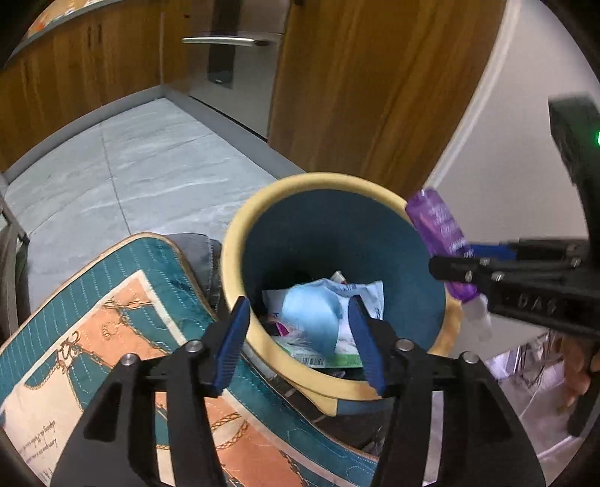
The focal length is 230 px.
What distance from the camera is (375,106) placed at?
0.340 meters

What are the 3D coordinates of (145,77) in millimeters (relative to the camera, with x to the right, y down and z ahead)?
(-890, -986, 846)

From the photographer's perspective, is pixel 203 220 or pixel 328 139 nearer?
pixel 328 139

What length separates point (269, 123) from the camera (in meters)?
0.559

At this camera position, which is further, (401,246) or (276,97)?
(276,97)

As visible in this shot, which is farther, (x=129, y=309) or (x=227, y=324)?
(x=129, y=309)

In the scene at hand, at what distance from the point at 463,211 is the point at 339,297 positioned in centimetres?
22.0

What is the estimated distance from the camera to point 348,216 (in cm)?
31.6

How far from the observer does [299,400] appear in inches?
13.36

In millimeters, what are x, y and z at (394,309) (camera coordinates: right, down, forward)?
(146, 95, 318)

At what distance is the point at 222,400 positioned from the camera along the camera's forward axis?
143 mm

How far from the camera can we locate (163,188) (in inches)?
22.87

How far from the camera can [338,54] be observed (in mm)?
319

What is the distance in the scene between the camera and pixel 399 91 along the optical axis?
292 mm

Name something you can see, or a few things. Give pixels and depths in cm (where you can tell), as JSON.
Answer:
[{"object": "blue face mask", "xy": [313, 318]}, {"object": "wooden cabinet", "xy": [375, 82], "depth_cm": 31.1}, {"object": "purple spray bottle", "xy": [441, 232], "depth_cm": 14.1}]

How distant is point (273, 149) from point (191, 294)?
50.1 centimetres

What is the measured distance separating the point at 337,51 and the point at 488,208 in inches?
14.69

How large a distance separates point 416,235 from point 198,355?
28.6cm
